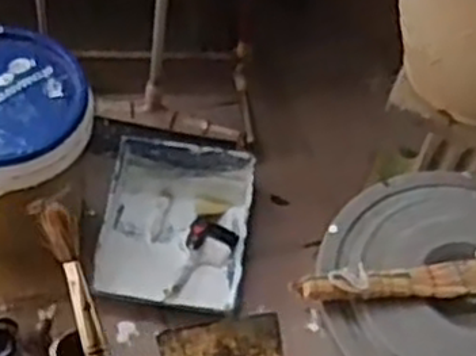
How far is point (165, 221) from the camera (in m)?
1.720
